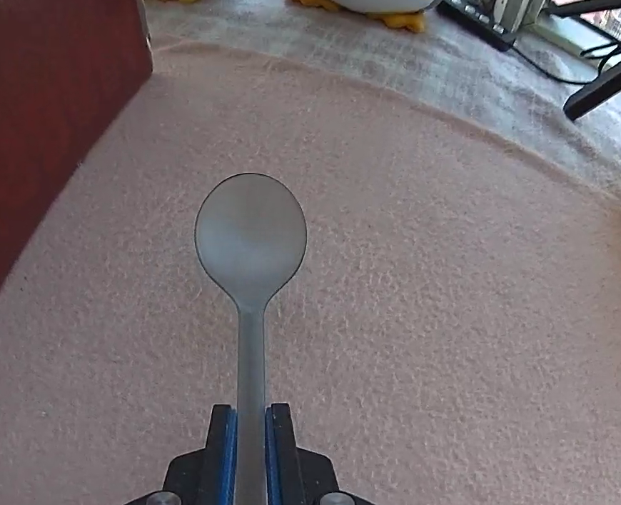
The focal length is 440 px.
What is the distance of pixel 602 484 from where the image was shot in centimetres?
13.9

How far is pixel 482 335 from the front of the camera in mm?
169

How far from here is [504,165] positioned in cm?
22.2

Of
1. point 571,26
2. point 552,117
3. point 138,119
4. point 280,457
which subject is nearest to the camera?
point 280,457

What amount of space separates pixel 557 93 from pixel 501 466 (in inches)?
10.31

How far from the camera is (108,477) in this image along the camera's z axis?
127mm

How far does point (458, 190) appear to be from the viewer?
0.208 metres

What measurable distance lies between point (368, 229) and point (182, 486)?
0.441 feet

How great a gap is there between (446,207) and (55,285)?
17.8 cm

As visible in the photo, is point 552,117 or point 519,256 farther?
point 552,117

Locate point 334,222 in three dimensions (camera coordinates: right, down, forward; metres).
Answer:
(0.010, -0.013, 0.190)

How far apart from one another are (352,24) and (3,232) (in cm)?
25.8

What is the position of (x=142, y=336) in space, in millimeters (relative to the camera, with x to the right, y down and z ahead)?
(-63, 31, 155)

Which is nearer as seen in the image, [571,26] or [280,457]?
[280,457]

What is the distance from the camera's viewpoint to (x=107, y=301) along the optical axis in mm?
161

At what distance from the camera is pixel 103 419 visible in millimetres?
137

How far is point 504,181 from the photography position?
21.6cm

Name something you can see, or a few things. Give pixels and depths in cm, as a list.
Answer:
- pinkish-beige felt tabletop (462, 308): 17.4 cm
